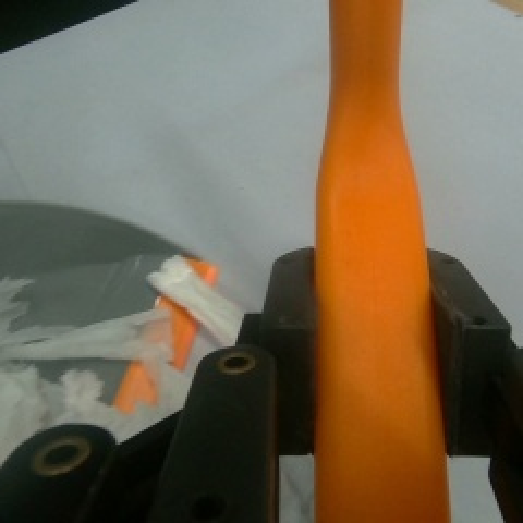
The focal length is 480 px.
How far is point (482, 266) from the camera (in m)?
0.19
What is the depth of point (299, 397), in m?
0.08
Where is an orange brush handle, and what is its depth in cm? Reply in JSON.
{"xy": [382, 463], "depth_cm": 7.5}
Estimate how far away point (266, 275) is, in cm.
19.4
